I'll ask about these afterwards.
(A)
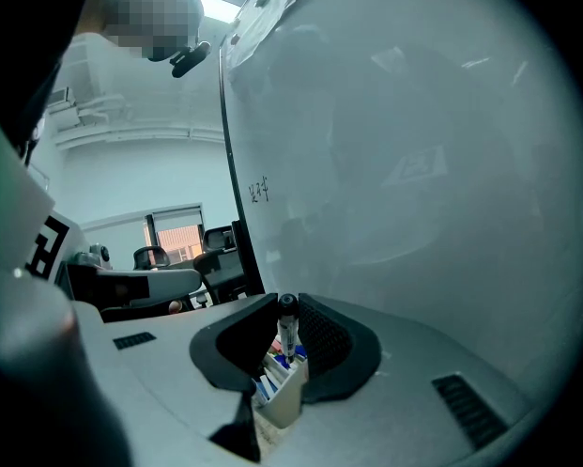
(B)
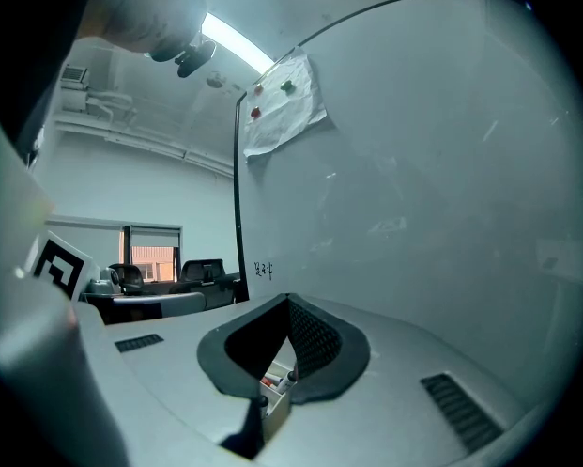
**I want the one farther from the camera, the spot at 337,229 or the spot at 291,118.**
the spot at 291,118

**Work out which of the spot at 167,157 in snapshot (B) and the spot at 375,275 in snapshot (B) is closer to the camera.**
the spot at 375,275 in snapshot (B)

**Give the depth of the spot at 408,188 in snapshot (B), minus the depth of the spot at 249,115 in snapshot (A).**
-0.034 m

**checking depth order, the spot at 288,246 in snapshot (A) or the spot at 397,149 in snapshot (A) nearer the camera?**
the spot at 397,149 in snapshot (A)

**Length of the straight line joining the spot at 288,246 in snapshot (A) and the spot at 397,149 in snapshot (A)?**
around 0.129 m

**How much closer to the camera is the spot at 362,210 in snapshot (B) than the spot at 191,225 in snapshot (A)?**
1.782 m

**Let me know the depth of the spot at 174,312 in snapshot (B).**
around 0.125 m

